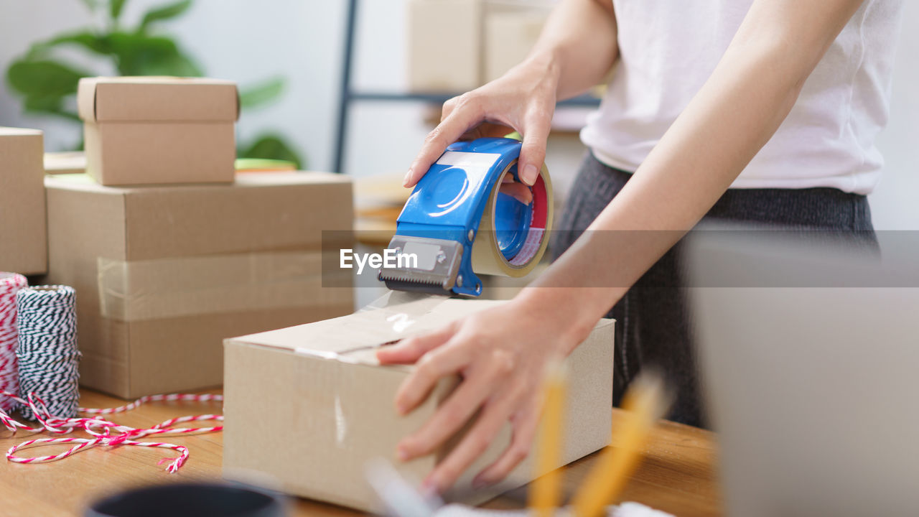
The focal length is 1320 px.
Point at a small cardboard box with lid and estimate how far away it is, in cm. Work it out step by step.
Location: (158, 129)
Opposite edges: (85, 125), (233, 134)
Span in the image = sqrt((233 - 85)^2 + (134 - 125)^2) = 148 px
Actual span ≈ 14.1 cm
Depth = focal length * actual span / span in the image = 1320 * 14.1 / 148 = 125.8 cm
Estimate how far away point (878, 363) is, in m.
0.648
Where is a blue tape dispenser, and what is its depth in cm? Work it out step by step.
Location: (469, 222)
Opposite edges: (393, 289), (544, 166)
Span in the image = sqrt((544 - 393)^2 + (289 - 166)^2) = 195 px
Actual span ≈ 13.9 cm
Depth = focal length * actual span / span in the image = 1320 * 13.9 / 195 = 94.1 cm
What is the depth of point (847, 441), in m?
0.667
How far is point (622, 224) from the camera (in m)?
0.890
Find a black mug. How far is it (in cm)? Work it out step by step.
Location: (191, 501)
Opposite edges: (86, 510), (283, 501)
Span in the image = sqrt((283 - 86)^2 + (510 - 501)^2) = 197 px
Actual span ≈ 10.1 cm
Depth = focal length * actual span / span in the image = 1320 * 10.1 / 197 = 67.7 cm
